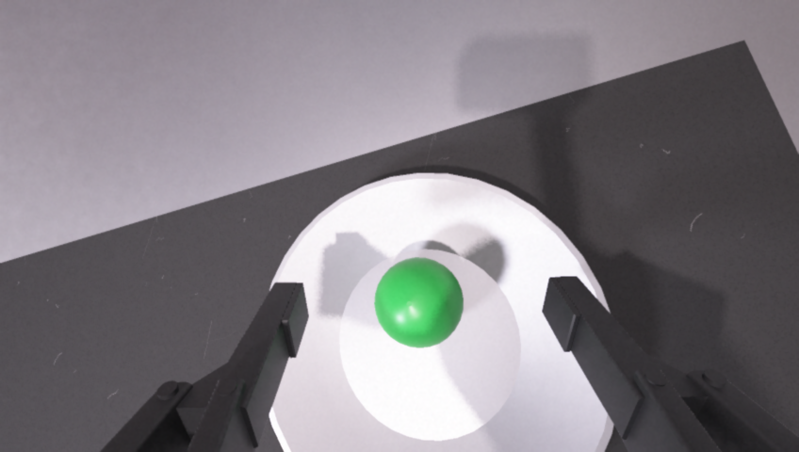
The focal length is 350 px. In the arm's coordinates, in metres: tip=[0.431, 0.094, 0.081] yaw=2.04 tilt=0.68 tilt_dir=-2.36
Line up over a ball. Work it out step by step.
Ball: at (418, 302)
Going straight down, the gripper lands at: (431, 295)
Offset right in the image: about -0.005 m
Offset up in the image: about -0.002 m
Image right, in the arm's axes = (cos(yaw), sin(yaw)) = (cos(2.04), sin(2.04)) = (-0.452, 0.892)
Image up, in the arm's axes = (-sin(yaw), cos(yaw)) = (-0.892, -0.452)
Move = offset right * image right + offset up * image up = -0.005 * (-0.452, 0.892) + (-0.002) * (-0.892, -0.452) = (0.004, -0.004) m
New position = tip + move = (0.431, 0.094) + (0.004, -0.004) = (0.435, 0.090) m
Length of the move = sqrt(0.004^2 + (-0.004)^2) = 0.006 m
Lined up already (within 0.02 m)? 0.006 < 0.02, so yes
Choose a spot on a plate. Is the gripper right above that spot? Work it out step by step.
Plate: at (456, 379)
Going straight down, the gripper lands at: (431, 295)
Offset right in the image: about 0.005 m
Offset up in the image: about -0.043 m
Image right, in the arm's axes = (cos(yaw), sin(yaw)) = (cos(2.04), sin(2.04)) = (-0.452, 0.892)
Image up, in the arm's axes = (-sin(yaw), cos(yaw)) = (-0.892, -0.452)
Move = offset right * image right + offset up * image up = 0.005 * (-0.452, 0.892) + (-0.043) * (-0.892, -0.452) = (0.036, 0.024) m
New position = tip + move = (0.431, 0.094) + (0.036, 0.024) = (0.467, 0.118) m
Length of the move = sqrt(0.036^2 + 0.024^2) = 0.043 m
Lined up (within 0.02 m)? 0.043 >= 0.02, so no
